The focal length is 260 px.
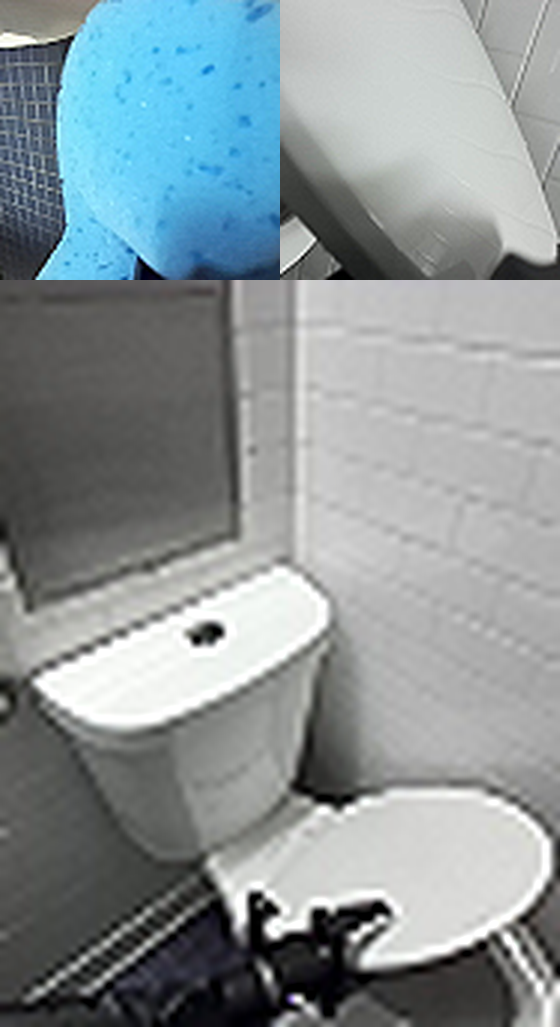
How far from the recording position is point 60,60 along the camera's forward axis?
2.070 ft

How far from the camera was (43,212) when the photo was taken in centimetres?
80.4

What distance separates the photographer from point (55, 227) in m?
0.791

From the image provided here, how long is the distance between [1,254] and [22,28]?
925 mm

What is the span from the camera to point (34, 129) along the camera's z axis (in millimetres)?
734

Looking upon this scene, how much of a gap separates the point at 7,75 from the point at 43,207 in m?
0.413

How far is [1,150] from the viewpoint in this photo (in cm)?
83.9

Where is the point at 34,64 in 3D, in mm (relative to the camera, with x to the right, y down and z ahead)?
(-281, -202, 674)

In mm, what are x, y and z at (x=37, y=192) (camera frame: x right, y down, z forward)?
(-323, 164, 794)

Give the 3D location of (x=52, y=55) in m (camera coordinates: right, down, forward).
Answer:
(-0.219, -0.212, 0.635)

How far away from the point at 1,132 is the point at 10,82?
18.0 centimetres

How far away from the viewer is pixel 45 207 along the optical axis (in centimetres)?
79.1

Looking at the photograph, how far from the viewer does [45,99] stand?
68.1cm

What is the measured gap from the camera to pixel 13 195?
86.6 centimetres

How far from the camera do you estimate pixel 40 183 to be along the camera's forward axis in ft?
2.547
